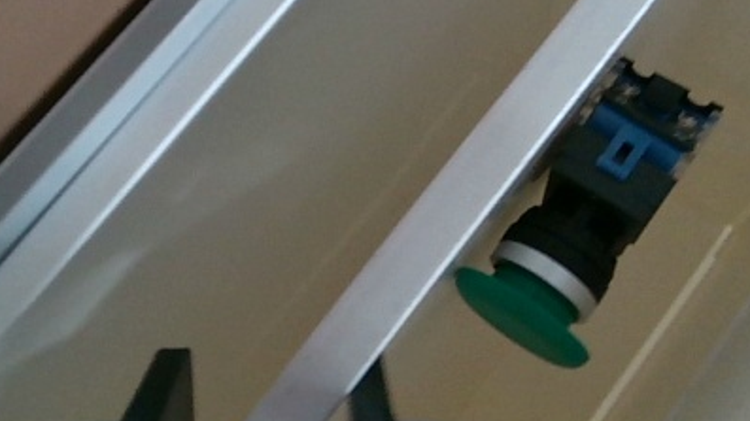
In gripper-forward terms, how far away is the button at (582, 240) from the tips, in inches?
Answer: 0.5 inches
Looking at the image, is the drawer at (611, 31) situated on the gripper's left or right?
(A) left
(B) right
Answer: (B) right
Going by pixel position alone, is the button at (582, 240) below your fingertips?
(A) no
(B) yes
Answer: (A) no
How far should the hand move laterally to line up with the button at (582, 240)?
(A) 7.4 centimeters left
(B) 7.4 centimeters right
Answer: (B) 7.4 centimeters right
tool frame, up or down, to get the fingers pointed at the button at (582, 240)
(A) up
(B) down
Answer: (A) up
